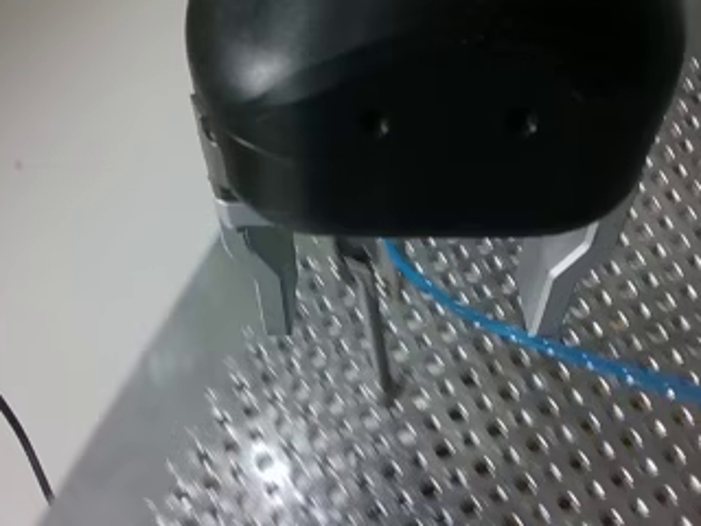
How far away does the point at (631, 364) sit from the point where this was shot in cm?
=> 33.8 cm
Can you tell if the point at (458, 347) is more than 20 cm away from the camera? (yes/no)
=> Yes
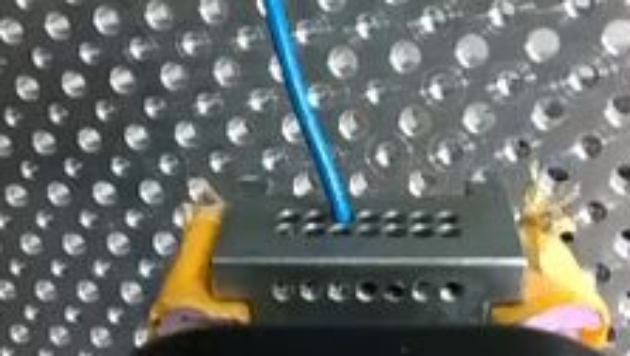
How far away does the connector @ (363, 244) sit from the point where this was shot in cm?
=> 12.0 cm
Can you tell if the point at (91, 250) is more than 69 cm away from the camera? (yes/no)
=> No
